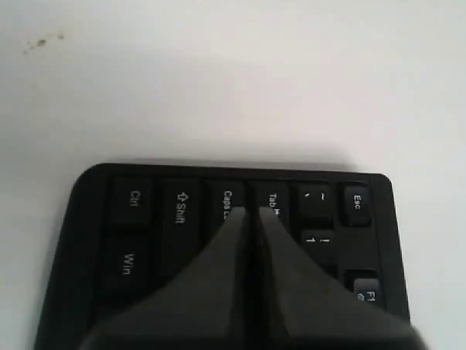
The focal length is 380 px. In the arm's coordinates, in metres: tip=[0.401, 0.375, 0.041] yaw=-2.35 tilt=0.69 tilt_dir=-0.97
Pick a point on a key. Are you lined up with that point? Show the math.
Key: at (181, 241)
Where the gripper would land if lowered vertically: (229, 260)
Gap right in the picture ≈ -0.022 m
Gap up in the picture ≈ 0.006 m
Picture right, in the arm's axes = (cos(yaw), sin(yaw)) = (cos(-2.35), sin(-2.35)) = (-0.703, -0.711)
Picture up, in the arm's axes = (-sin(yaw), cos(yaw)) = (0.711, -0.703)
Move = gap right × picture right + gap up × picture up = -0.022 × (-0.703, -0.711) + 0.006 × (0.711, -0.703) = (0.020, 0.011) m
Target = tip + move = (0.401, 0.375) + (0.020, 0.011) = (0.421, 0.386) m
Length of the move = √(0.020² + 0.011²) = 0.023 m
Lined up (within 0.02 m)? 0.023 ≥ 0.02, so no
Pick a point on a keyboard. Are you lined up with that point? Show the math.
Keyboard: at (140, 221)
Where the gripper would land if lowered vertically: (229, 260)
Gap right in the picture ≈ -0.037 m
Gap up in the picture ≈ 0.014 m
Picture right, in the arm's axes = (cos(yaw), sin(yaw)) = (cos(-2.35), sin(-2.35)) = (-0.703, -0.711)
Picture up, in the arm's axes = (-sin(yaw), cos(yaw)) = (0.711, -0.703)
Move = gap right × picture right + gap up × picture up = -0.037 × (-0.703, -0.711) + 0.014 × (0.711, -0.703) = (0.036, 0.016) m
Target = tip + move = (0.401, 0.375) + (0.036, 0.016) = (0.437, 0.391) m
Length of the move = √(0.036² + 0.016²) = 0.039 m
Lined up (within 0.02 m)? 0.039 ≥ 0.02, so no
